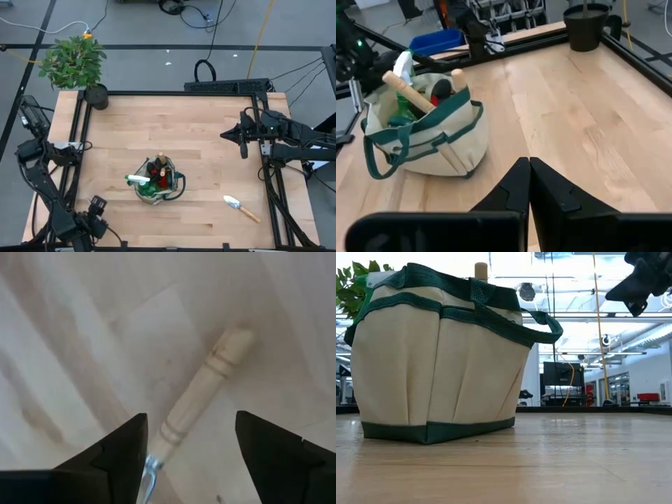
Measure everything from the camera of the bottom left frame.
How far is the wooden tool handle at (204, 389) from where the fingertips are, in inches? ~1.2 inches
